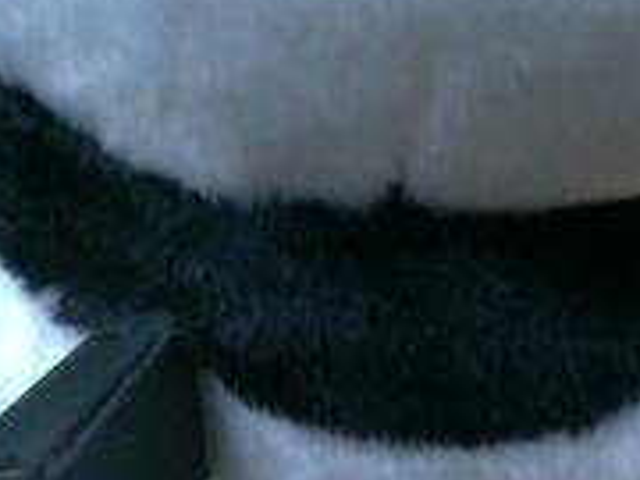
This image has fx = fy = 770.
<question>Assess if the surface at <65, 215> is at a larger distance from the camera than the surface at <560, 147>. Write 1 for yes and 0 for no.</question>
<answer>1</answer>
<question>Estimate the distance between the camera and the panda @ <392, 304>.</question>
<answer>9.0 cm or so.</answer>
<question>Work out how far the surface at <112, 396> is from the camera's viewpoint.</question>
<answer>About 7.3 cm.</answer>
<question>Report the depth value at the surface at <215, 172>.</question>
<answer>Somewhere near 8.9 cm.</answer>
